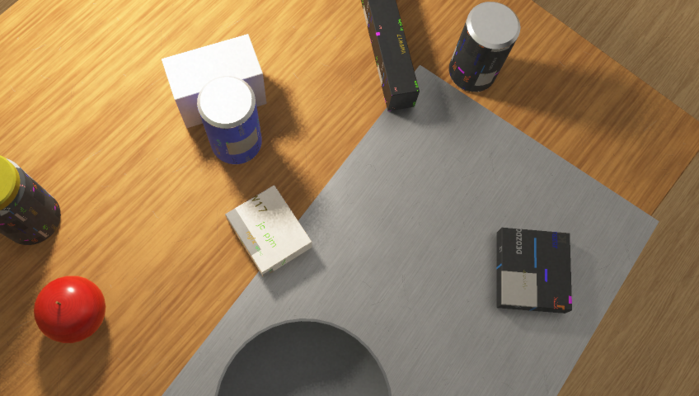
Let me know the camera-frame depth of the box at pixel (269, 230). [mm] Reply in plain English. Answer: The box at pixel (269, 230) sits 838mm from the camera.
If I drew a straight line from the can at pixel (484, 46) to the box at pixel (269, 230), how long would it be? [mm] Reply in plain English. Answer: The vector from the can at pixel (484, 46) to the box at pixel (269, 230) has a length of 341mm.
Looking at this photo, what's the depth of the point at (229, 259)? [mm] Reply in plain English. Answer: The distance from the camera to the point at (229, 259) is 854mm.
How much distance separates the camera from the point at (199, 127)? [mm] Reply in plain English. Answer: The distance between the lens and the point at (199, 127) is 906mm.
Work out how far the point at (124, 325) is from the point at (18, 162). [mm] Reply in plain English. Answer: The vector from the point at (124, 325) to the point at (18, 162) has a length of 254mm.
